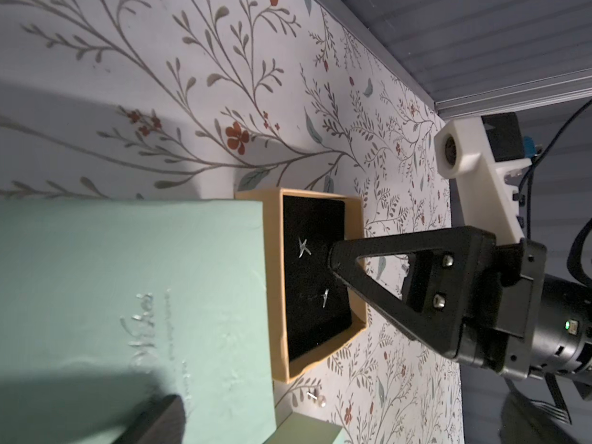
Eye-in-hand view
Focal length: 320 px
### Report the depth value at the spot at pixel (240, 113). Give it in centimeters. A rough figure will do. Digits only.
18

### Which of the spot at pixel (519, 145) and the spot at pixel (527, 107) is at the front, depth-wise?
spot at pixel (519, 145)

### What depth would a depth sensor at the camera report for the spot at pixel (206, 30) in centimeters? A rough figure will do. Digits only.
16

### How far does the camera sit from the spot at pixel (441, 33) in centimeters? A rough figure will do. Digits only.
38

